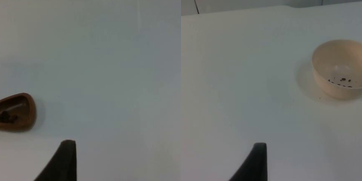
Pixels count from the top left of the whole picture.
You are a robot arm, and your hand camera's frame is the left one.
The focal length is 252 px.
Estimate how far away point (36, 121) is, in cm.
45.6
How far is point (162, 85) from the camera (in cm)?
50.0
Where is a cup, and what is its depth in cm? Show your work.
Pixel: (9, 111)
Endpoints: (8, 96), (8, 130)
Apparent span = 130 - 96 = 34 px
Real span: about 6.2 cm
Distance = focal length * real span / apparent span = 252 * 6.2 / 34 = 46.0 cm
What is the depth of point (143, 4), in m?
0.686
